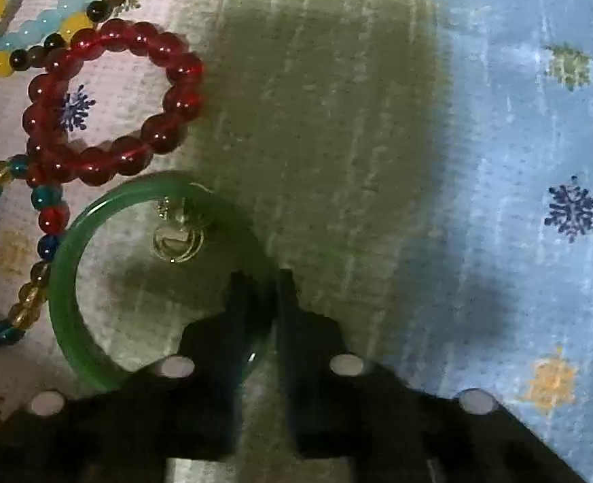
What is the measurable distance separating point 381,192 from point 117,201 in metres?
0.085

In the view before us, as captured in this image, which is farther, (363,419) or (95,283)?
(95,283)

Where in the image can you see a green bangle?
[101, 235]

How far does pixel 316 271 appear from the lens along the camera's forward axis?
0.409 ft

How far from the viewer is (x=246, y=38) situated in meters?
0.138

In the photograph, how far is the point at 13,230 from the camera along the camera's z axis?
5.07 inches

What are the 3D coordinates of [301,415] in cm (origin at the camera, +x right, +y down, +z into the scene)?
(0.1, 3.3, 7.5)

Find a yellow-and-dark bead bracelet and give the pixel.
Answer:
[47,4]

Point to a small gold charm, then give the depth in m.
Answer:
(177, 239), 0.128 m

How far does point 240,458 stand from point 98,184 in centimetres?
10.1

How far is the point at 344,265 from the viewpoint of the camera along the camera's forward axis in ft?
0.409

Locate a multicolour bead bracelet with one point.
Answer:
(6, 262)

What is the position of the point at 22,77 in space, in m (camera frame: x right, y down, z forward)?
(-0.117, -0.067, 0.140)

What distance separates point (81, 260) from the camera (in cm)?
12.7

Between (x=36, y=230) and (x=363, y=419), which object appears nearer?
(x=363, y=419)

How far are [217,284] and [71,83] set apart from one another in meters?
0.099

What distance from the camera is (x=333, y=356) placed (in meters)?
0.090

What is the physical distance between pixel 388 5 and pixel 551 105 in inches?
2.89

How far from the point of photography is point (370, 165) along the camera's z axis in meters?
0.129

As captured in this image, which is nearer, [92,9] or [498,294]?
[498,294]

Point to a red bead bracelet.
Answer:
[115, 103]

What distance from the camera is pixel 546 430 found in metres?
0.111
